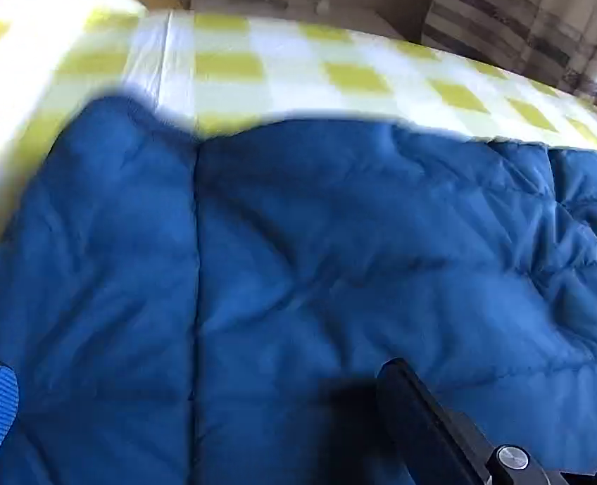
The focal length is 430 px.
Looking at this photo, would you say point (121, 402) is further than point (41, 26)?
No

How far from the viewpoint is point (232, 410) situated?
11.2 centimetres

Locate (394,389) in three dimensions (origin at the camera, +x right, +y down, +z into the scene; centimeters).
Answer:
(2.7, 3.9, 11.1)

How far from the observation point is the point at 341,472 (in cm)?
10.6

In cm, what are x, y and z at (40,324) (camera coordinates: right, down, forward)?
(-7.5, 2.5, 11.1)

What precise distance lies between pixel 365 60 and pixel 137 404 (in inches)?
15.07

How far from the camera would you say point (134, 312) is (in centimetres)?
12.1

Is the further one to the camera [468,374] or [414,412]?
[468,374]

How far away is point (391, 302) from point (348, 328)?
0.060ft

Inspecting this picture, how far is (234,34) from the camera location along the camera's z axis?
382 millimetres

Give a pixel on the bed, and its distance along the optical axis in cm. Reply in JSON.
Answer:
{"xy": [237, 63], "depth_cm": 34.0}

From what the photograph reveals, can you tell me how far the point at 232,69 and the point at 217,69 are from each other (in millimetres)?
13

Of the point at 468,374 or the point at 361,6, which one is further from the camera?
the point at 361,6

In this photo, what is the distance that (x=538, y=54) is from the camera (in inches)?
27.75

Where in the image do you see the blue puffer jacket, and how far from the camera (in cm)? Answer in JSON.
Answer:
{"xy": [335, 315], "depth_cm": 13.6}

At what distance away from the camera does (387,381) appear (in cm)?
11.5

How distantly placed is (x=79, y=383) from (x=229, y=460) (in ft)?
0.155

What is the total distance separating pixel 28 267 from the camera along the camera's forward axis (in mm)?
119

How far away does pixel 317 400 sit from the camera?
119 millimetres
